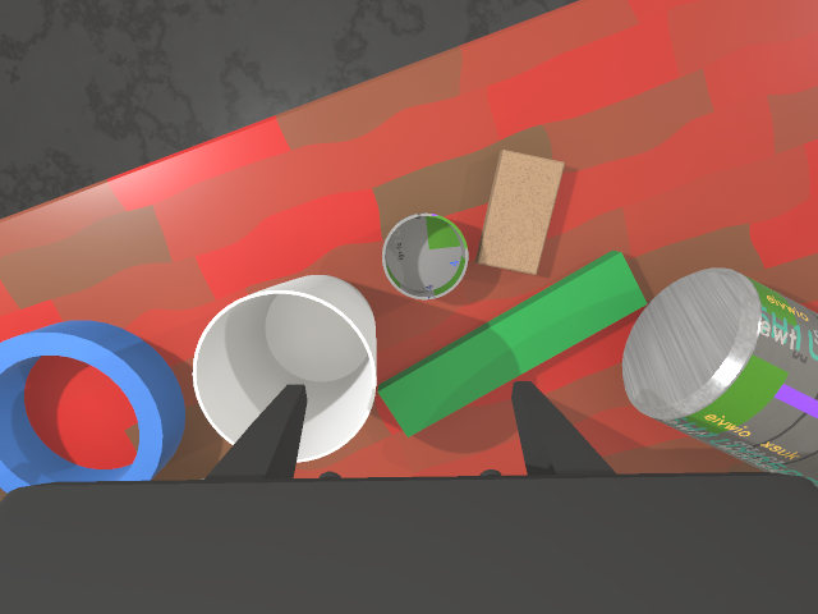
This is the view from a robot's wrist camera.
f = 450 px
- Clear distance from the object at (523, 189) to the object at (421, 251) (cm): 0.6
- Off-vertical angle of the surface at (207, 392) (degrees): 3
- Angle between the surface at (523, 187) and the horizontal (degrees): 0
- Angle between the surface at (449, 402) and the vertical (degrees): 90
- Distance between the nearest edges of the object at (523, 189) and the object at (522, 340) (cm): 1.1
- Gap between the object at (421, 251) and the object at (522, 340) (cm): 2.8
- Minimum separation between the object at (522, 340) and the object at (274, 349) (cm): 1.4
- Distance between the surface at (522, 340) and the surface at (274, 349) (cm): 13.0
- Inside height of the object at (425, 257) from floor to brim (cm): 1.6
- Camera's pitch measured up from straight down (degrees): 12
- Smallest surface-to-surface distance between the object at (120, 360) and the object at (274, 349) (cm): 5.3
